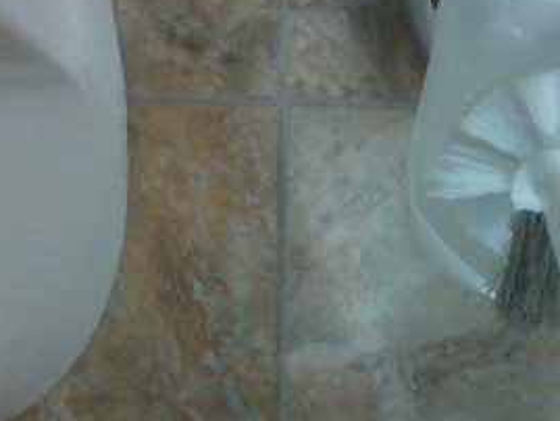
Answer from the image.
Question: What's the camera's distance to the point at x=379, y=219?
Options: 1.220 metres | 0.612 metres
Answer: 0.612 metres

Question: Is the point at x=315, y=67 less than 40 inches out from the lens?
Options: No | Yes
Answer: Yes

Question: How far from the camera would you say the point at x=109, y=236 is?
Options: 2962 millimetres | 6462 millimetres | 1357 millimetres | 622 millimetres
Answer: 622 millimetres

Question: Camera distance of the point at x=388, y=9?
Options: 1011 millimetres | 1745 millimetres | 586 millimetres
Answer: 586 millimetres

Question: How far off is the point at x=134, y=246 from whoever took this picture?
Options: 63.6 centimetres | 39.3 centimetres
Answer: 63.6 centimetres

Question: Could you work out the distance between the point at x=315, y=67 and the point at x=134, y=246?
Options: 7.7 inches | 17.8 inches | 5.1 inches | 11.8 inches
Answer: 5.1 inches

